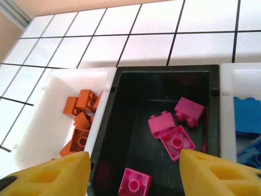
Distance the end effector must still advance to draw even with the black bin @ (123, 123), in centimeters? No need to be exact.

11 cm

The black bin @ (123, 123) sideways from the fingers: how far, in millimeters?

Left by 12 mm

